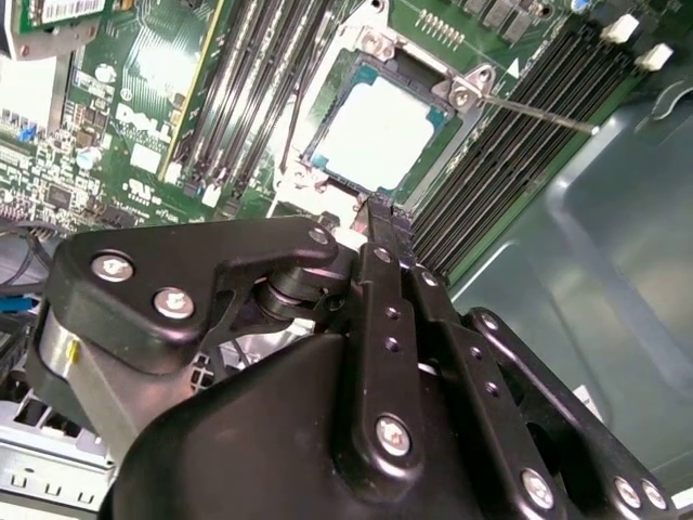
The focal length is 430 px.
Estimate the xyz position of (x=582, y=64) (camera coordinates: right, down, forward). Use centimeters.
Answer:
(10.2, -8.3, 18.3)

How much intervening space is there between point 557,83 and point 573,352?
0.383 feet

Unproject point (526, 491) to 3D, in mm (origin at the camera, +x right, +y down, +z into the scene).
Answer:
(27, 35, 63)

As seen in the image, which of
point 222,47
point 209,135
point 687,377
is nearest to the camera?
point 687,377

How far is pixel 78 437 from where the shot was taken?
0.772 ft

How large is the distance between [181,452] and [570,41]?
0.206m

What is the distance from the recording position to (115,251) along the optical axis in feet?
0.242

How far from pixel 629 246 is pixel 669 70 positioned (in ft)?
0.262

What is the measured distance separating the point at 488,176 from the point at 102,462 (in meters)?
0.262

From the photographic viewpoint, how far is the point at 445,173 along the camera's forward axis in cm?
21.7

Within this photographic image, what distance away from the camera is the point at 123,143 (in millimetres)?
211

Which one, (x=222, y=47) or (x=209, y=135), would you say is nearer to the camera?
(x=222, y=47)

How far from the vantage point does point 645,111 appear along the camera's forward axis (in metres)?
0.187

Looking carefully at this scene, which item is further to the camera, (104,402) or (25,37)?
(25,37)

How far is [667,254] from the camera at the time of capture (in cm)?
15.2

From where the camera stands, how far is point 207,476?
5.2 cm

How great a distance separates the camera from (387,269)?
0.113m

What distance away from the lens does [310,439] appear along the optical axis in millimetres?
64

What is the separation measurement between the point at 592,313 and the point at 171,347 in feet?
0.528

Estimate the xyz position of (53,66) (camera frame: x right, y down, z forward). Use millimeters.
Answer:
(-126, -82, 183)

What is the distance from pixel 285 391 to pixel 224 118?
163 mm

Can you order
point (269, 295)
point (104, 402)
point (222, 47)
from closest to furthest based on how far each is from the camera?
point (104, 402), point (269, 295), point (222, 47)
